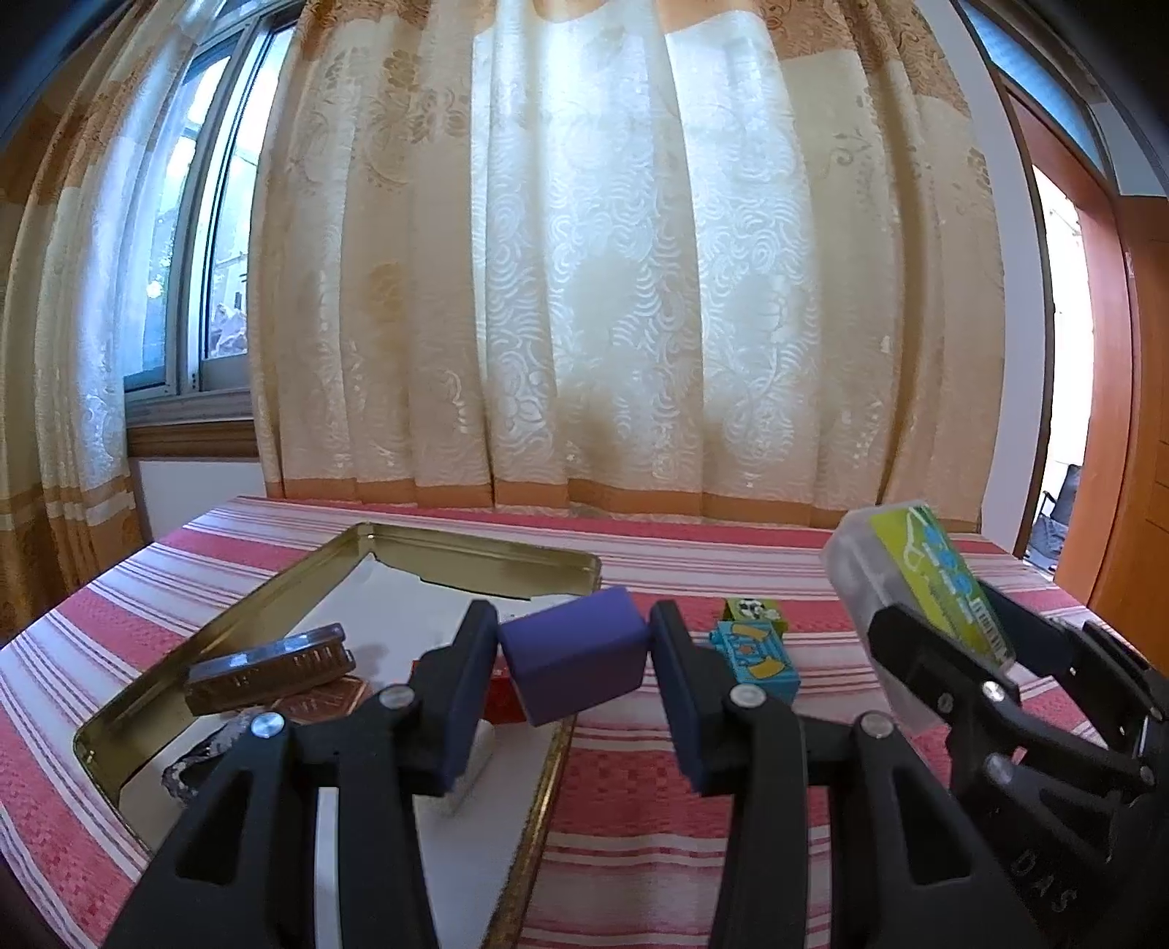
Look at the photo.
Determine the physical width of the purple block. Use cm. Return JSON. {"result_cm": 3.7}
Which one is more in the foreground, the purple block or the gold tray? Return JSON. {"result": "purple block"}
